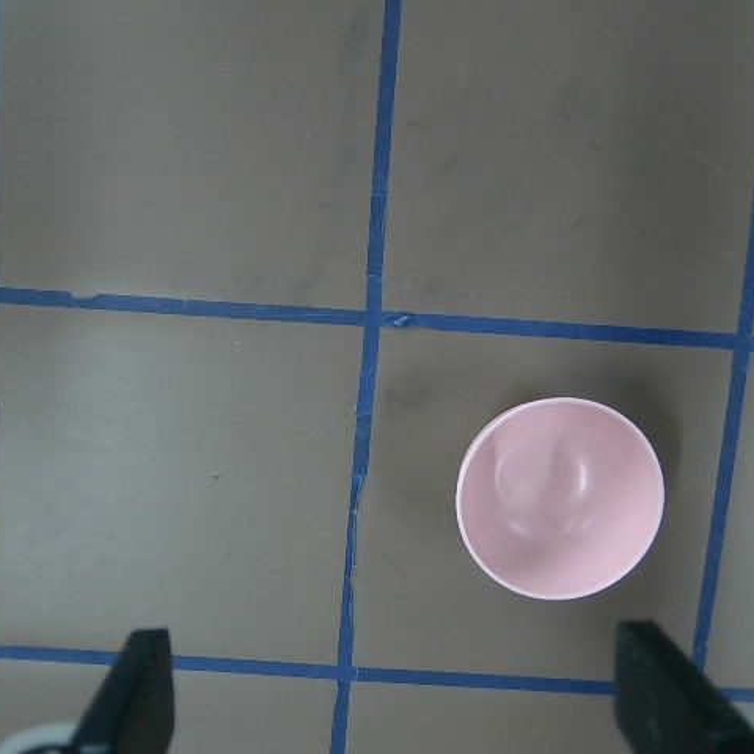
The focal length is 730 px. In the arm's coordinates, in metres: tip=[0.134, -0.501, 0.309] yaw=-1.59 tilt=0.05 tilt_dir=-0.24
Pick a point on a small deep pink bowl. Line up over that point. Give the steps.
Small deep pink bowl: at (560, 498)
Where the gripper would land: (353, 440)
Error right in the image ≈ 0.133 m
Error up in the image ≈ -0.040 m
Image right, in the arm's axes = (cos(yaw), sin(yaw)) = (cos(-1.59), sin(-1.59)) = (-0.019, -1.000)
Image up, in the arm's axes = (-sin(yaw), cos(yaw)) = (1.000, -0.019)
Move = error right · image right + error up · image up = 0.133 · (-0.019, -1.000) + (-0.040) · (1.000, -0.019) = (-0.043, -0.132) m
Target = tip + move = (0.134, -0.501) + (-0.043, -0.132) = (0.091, -0.633) m
Distance to move = √((-0.043)² + (-0.132)²) = 0.139 m
Lined up before the move (within 0.02 m)? 0.139 ≥ 0.02, so no
